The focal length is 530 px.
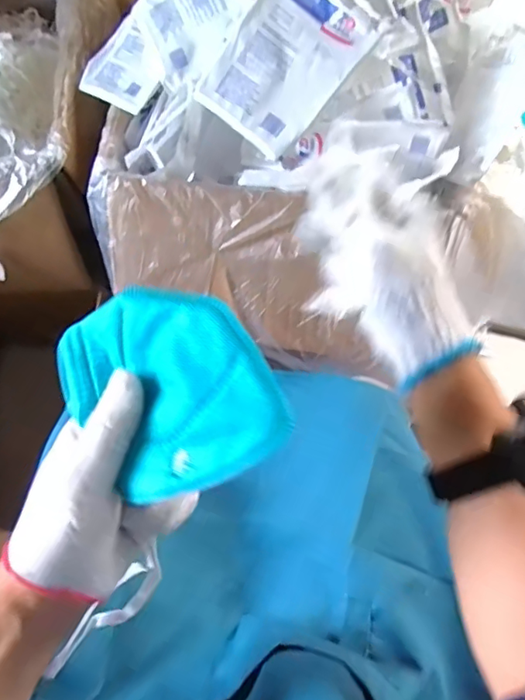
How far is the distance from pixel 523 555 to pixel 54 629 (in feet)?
0.812

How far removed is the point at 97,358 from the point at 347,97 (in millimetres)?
455

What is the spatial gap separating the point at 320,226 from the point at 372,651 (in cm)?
35.4

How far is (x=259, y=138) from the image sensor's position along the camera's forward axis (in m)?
0.570

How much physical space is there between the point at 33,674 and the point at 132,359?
17.7cm

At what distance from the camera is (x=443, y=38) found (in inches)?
24.99

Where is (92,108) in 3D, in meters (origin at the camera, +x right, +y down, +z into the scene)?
(-0.230, -0.327, 0.719)

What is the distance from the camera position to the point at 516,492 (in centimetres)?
29.0

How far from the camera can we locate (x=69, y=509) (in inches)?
10.14

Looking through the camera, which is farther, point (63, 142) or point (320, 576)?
point (63, 142)

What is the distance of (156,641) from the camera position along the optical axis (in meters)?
0.472

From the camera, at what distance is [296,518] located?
536 mm

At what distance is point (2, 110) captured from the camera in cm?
75.0

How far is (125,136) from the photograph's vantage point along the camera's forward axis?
25.92 inches

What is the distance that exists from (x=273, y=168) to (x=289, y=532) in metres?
0.383

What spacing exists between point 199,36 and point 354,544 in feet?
1.940

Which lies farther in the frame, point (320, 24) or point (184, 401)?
point (320, 24)

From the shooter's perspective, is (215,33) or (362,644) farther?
(215,33)

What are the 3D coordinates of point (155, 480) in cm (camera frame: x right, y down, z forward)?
(-5.1, 6.2, 25.6)

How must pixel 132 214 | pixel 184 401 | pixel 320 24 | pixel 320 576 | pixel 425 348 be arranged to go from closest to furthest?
pixel 184 401 → pixel 425 348 → pixel 320 576 → pixel 320 24 → pixel 132 214

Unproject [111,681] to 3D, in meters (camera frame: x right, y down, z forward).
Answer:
(-0.122, 0.269, 0.443)

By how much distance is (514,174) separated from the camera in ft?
2.099

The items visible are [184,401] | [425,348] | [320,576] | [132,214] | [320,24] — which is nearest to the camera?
[184,401]
